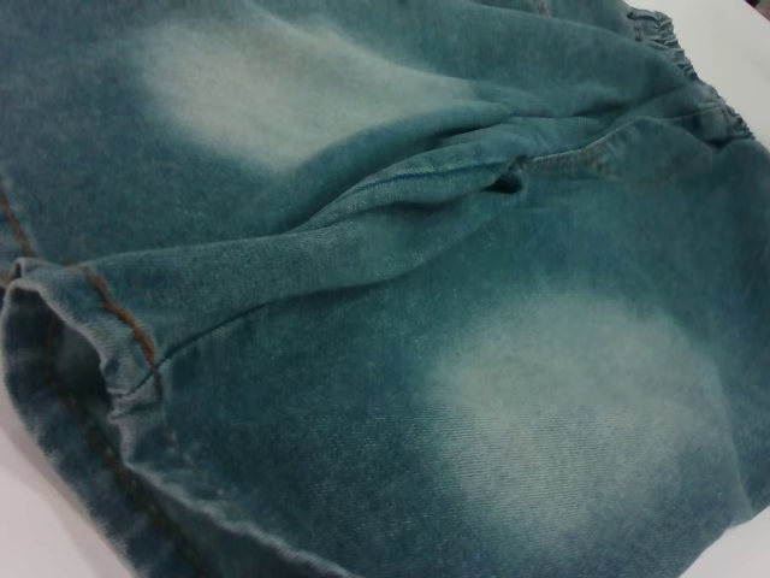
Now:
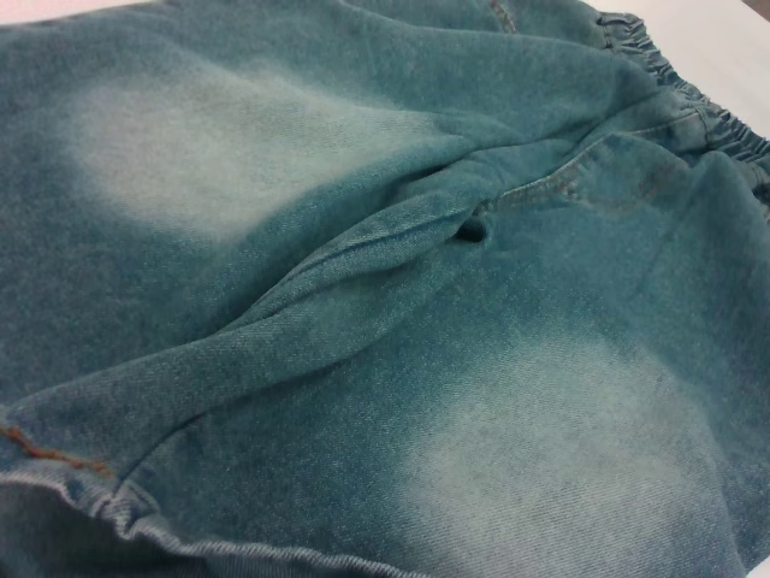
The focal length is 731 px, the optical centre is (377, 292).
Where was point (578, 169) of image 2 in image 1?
[607, 146]
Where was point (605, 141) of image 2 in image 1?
[634, 124]
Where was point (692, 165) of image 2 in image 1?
[716, 153]
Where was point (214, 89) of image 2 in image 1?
[274, 40]
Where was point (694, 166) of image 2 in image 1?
[718, 154]
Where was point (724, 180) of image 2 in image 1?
[744, 170]
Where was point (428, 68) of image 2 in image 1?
[471, 41]
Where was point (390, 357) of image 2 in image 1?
[426, 286]
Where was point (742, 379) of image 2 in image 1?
[753, 346]
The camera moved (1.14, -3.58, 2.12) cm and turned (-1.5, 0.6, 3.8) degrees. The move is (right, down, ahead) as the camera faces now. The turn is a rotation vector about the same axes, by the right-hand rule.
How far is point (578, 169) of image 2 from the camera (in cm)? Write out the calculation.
Same point in image 1: (607, 146)
Lens distortion: small
With the camera's turn undone = (607, 146) rotated by (1.5, -0.6, -3.8) degrees = (589, 112)
Parallax in y = 112 - 169 = -57 px
Pixels from centre = 112 - 292 = -180 px
Depth = (focal length · move down - pixels from centre · move ahead) / parallax = (731 · (-3.58) - (-180) · 2.12) / (-57) = (-2616.98 - (-381.6)) / (-57) = -2235.38 / (-57) = 39.2 cm
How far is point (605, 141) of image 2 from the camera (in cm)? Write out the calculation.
Same point in image 1: (634, 124)
Lens distortion: small
With the camera's turn undone = (634, 124) rotated by (1.5, -0.6, -3.8) degrees = (615, 88)
Parallax in y = 88 - 141 = -53 px
Pixels from centre = 88 - 292 = -204 px
Depth = (focal length · move down - pixels from centre · move ahead) / parallax = (731 · (-3.58) - (-204) · 2.12) / (-53) = (-2616.98 - (-432.48)) / (-53) = -2184.5 / (-53) = 41.2 cm
